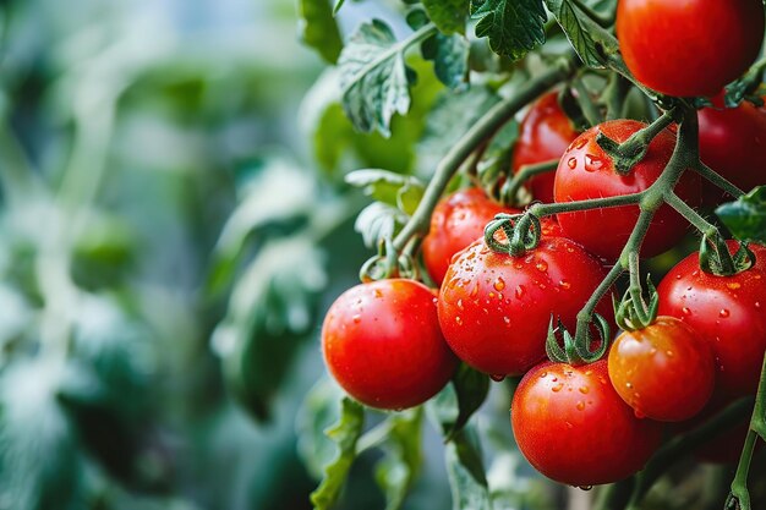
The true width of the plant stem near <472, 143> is 6 millimeters.
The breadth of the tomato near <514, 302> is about 55 millimeters.
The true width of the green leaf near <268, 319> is 47 millimeters.
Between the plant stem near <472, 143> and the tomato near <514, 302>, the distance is 84 millimeters.
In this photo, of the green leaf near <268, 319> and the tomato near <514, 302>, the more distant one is the green leaf.
